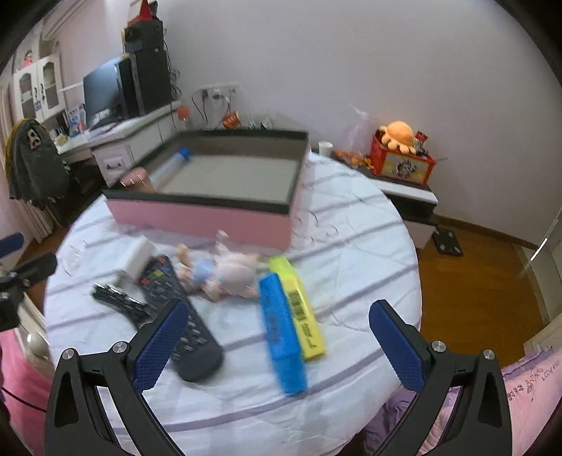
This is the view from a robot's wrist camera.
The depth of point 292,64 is 83.5 cm.
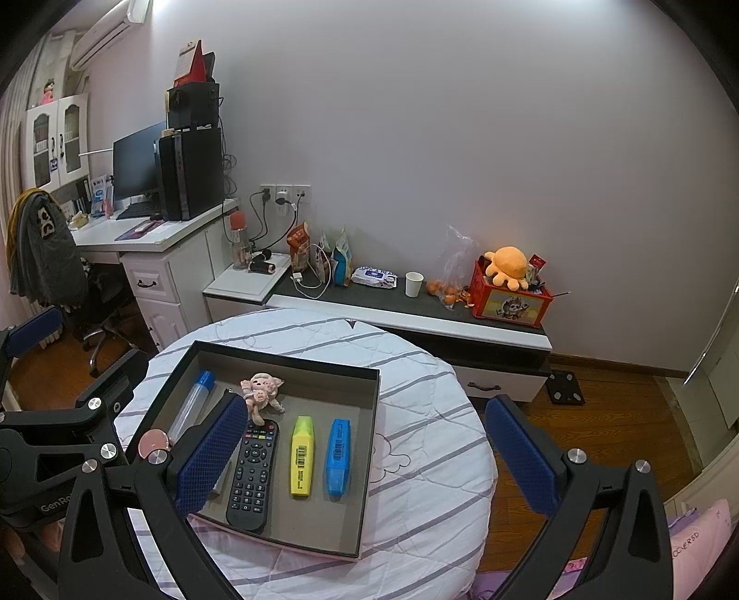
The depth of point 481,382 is 110.2 cm.
